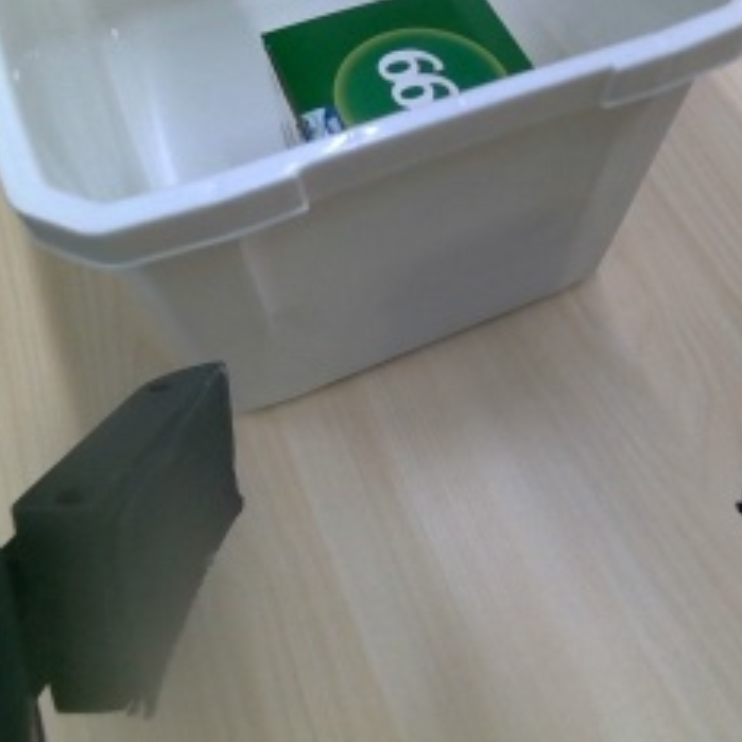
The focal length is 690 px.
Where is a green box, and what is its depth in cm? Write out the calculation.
Position in the image: (390, 55)
Endpoints: (285, 88), (498, 20)
Size in the image = sqrt((498 - 285)^2 + (88 - 20)^2) = 224 px
Real size: about 7.2 cm
Distance = focal length * real size / size in the image = 690 * 7.2 / 224 = 22.2 cm
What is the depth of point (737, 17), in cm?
16.0
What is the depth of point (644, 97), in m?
0.163
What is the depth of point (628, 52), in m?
0.153
